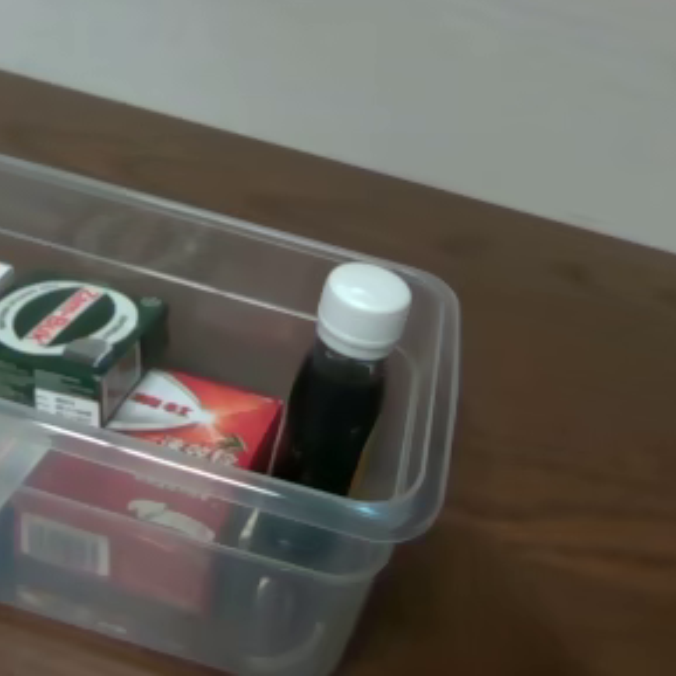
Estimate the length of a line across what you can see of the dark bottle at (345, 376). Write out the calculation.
Actual size ≈ 2.8 cm
Opposite edges: (303, 365), (382, 387)
Apparent size = √((382 - 303)² + (387 - 365)²) = 82 px
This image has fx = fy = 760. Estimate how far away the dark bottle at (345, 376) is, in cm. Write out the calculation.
Depth = focal length × actual size / apparent size = 760 × 2.8 / 82 = 26.0 cm
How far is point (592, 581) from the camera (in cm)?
31.2
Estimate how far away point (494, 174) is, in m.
0.612
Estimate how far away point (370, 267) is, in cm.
26.0
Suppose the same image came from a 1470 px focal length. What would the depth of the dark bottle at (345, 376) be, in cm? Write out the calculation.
Depth = focal length × actual size / apparent size = 1470 × 2.8 / 82 = 50.2 cm
